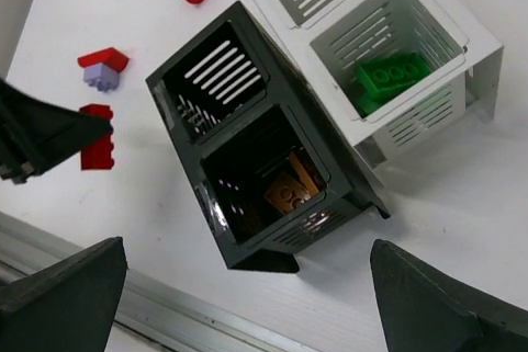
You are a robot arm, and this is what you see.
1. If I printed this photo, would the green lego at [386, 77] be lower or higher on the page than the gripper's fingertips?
higher
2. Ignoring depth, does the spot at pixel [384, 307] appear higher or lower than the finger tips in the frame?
lower
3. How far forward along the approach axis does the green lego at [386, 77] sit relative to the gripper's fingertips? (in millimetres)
218 millimeters
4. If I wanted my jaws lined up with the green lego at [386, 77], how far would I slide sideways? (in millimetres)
right by 105 millimeters
